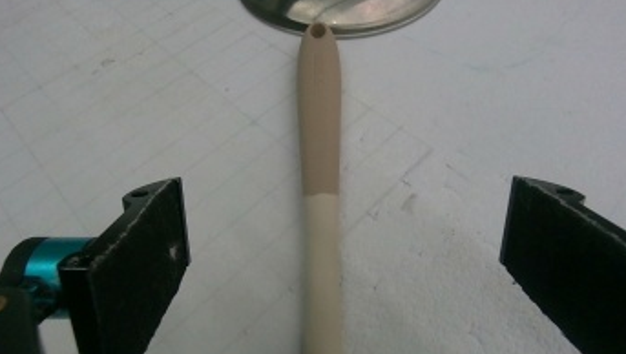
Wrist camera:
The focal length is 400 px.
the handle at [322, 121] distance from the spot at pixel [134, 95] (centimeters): 11.3
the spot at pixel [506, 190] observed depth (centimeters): 17.8
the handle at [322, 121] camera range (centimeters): 19.1
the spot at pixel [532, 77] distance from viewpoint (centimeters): 21.7
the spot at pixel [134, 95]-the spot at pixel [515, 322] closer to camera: spot at pixel [515, 322]
